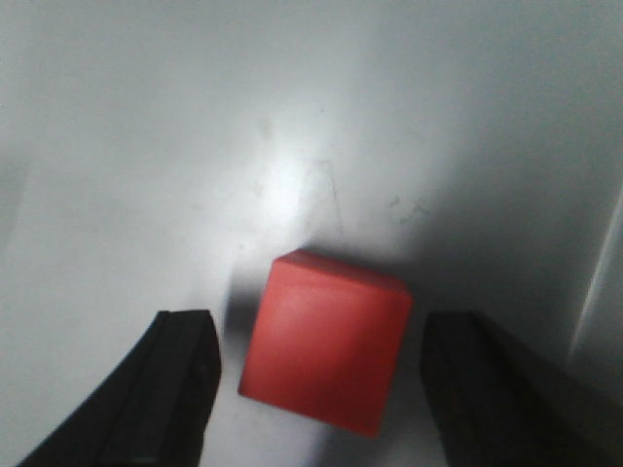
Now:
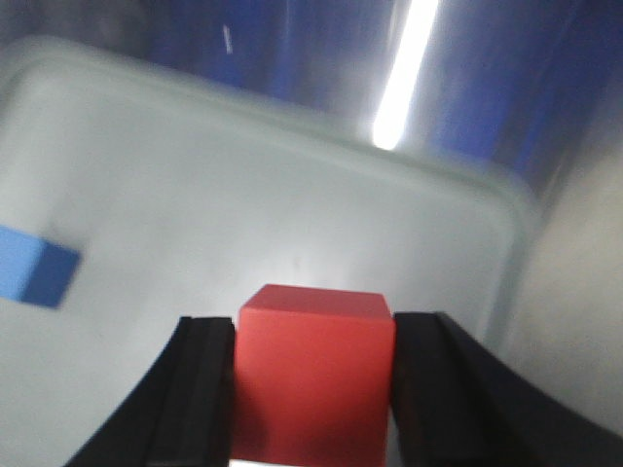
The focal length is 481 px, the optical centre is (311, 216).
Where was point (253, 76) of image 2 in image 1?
out of view
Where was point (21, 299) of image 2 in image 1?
out of view
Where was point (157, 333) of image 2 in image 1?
[32, 245]
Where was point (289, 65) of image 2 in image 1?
out of view
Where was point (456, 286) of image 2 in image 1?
[555, 135]
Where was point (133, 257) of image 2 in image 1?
out of view
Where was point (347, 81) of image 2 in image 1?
out of view
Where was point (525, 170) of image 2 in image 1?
out of view
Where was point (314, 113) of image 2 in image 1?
out of view
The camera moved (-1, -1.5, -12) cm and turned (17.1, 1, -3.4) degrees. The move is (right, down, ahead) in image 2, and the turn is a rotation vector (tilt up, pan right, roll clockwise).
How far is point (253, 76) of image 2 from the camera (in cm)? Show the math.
Same point in image 1: out of view, so can't triangulate
Estimated depth ≈ 31.5 cm
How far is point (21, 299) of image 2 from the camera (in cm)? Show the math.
Same point in image 1: out of view, so can't triangulate
Estimated depth ≈ 25.3 cm
